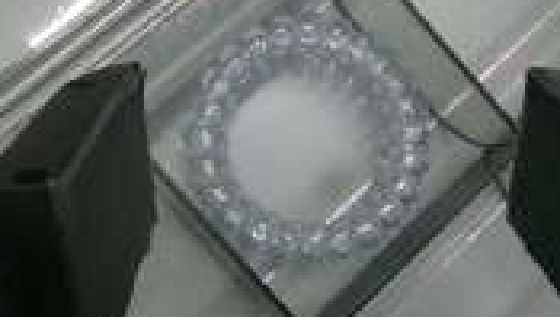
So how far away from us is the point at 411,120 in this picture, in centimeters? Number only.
15.9
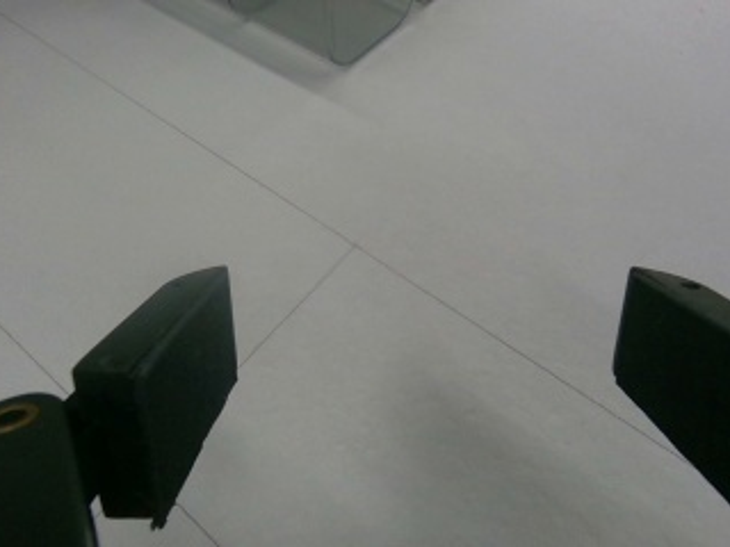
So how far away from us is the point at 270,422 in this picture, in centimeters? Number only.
14.5
